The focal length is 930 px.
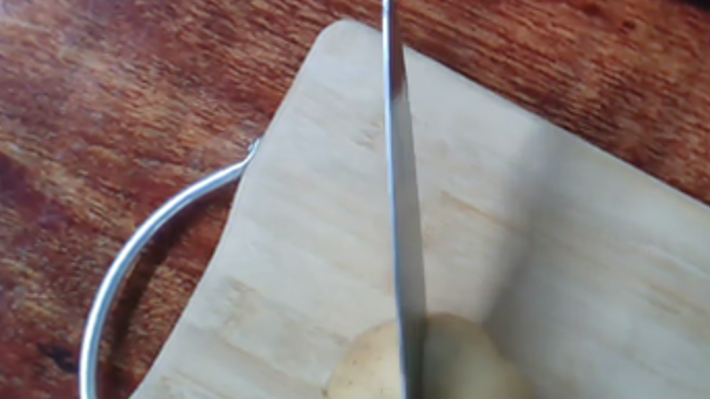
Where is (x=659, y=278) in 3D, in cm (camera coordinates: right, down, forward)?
(10.4, 2.7, 31.1)

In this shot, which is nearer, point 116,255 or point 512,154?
point 512,154

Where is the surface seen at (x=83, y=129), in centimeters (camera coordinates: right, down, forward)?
(-9.6, -2.5, 34.8)

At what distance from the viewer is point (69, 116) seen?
34.9 centimetres

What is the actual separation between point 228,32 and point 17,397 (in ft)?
0.495

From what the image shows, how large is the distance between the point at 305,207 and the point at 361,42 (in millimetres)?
60

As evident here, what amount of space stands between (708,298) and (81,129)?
0.229 m

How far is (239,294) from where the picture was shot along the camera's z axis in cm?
32.5

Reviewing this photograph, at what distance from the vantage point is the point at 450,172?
318 millimetres

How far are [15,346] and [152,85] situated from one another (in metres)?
0.105

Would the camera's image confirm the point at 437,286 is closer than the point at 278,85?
Yes

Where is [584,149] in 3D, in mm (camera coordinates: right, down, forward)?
(79, -17, 314)

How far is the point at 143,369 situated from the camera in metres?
0.345

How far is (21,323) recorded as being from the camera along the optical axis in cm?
35.0

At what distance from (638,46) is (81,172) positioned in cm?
20.5

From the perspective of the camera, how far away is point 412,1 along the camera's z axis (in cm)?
33.7

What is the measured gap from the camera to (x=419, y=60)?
32.0 centimetres

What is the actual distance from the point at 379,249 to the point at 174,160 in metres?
0.083

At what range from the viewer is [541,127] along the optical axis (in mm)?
315

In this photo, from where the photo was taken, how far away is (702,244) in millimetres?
310
